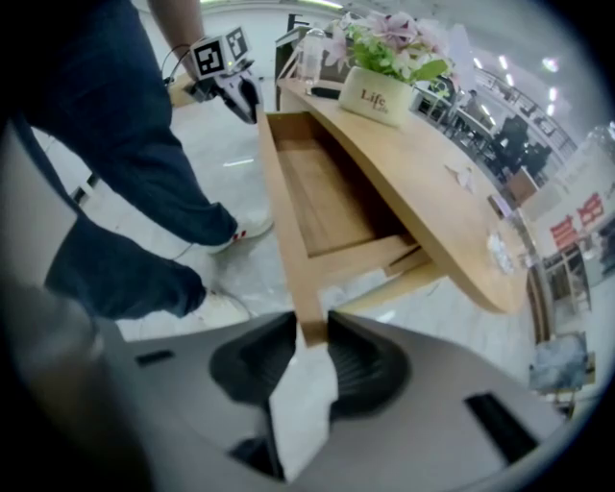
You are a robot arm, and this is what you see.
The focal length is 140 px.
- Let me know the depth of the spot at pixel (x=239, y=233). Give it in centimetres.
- approx. 52.2 centimetres
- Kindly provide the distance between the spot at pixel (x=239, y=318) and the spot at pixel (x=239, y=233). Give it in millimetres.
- approx. 306 millimetres
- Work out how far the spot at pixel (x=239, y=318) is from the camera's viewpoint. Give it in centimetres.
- approx. 40.9 centimetres
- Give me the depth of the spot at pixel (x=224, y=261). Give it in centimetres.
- approx. 52.2 centimetres
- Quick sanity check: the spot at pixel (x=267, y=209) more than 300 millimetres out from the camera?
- yes
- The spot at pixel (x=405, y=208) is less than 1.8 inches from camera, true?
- no
